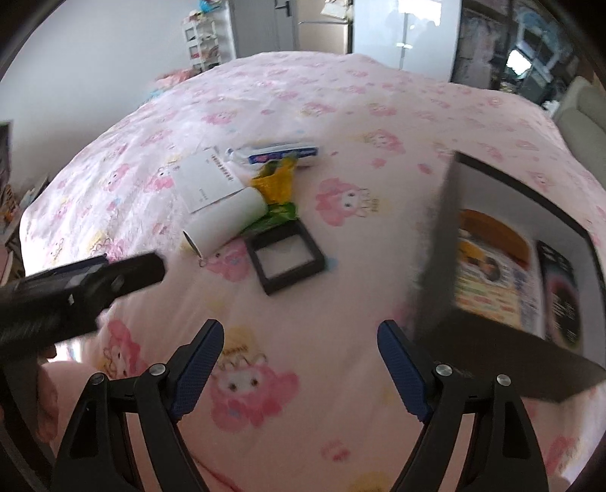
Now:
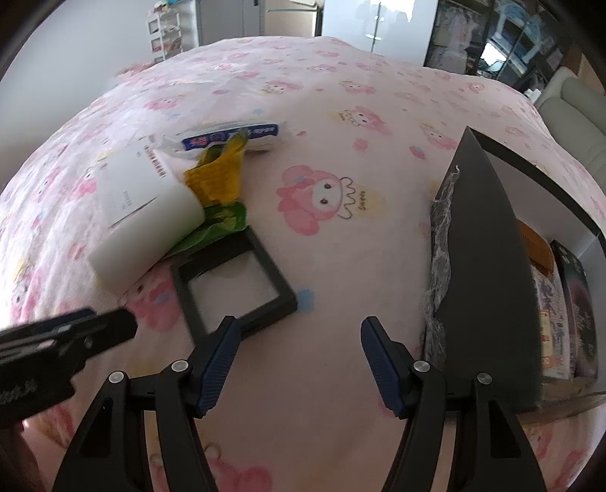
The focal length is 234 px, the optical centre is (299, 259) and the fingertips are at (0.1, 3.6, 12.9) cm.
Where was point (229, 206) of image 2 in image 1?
[283, 205]
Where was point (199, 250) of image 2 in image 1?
[264, 231]
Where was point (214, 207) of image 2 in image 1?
[273, 205]
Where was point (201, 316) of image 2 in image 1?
[264, 272]
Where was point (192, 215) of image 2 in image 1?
[259, 209]
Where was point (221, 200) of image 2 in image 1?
[278, 200]
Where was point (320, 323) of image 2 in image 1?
[340, 278]
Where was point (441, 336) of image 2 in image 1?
[420, 293]
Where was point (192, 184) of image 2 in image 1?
[258, 189]
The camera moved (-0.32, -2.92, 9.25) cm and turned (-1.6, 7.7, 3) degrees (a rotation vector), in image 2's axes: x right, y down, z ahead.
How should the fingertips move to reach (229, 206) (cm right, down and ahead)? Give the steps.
In image 1: (283, 205)
Lens distortion: too large to triangulate
Depth by eye ≈ 18.2 cm
Right of the camera ≈ -5.8 cm
Down from the camera ≈ -4.3 cm
From the fingertips = (right, down, depth) - fingertips = (-5.8, -4.3, 18.2) - (0.1, 3.6, 12.9) = (-5.9, -7.9, 5.3) cm
Would the fingertips close on that exact spot? no
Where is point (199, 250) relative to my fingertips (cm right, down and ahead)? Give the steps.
In image 1: (264, 231)
Lens distortion: too large to triangulate
Depth by eye ≈ 15.9 cm
Right of the camera ≈ -7.3 cm
Down from the camera ≈ -0.6 cm
From the fingertips = (right, down, depth) - fingertips = (-7.3, -0.6, 15.9) - (0.1, 3.6, 12.9) = (-7.4, -4.2, 3.0) cm
Would the fingertips close on that exact spot? no
